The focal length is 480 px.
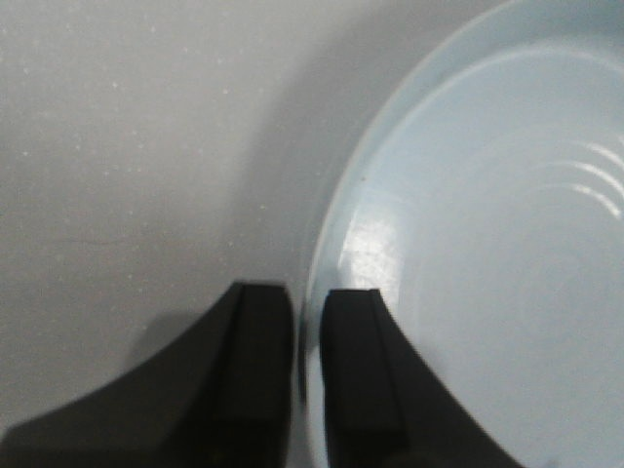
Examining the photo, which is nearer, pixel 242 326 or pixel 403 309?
pixel 242 326

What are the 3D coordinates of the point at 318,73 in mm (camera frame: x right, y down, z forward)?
(1, -36, 123)

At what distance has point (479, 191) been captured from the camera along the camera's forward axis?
14.0 centimetres

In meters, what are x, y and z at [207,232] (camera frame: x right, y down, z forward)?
(-0.026, 0.005, 0.118)

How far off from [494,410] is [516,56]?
10.7 centimetres

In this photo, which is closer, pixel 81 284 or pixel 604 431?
pixel 81 284

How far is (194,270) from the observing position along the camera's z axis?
118 millimetres

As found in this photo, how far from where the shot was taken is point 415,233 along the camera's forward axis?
0.445 feet

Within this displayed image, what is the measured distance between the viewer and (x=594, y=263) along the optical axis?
155 millimetres

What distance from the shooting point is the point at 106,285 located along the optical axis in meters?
0.112

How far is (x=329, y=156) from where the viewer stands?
0.416ft

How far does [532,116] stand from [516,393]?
0.279 ft

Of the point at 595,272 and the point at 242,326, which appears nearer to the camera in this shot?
the point at 242,326

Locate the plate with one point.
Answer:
(487, 243)

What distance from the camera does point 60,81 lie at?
105mm

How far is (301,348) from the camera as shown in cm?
12.1

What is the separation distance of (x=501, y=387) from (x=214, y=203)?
10.4 cm

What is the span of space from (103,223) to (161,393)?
53 millimetres
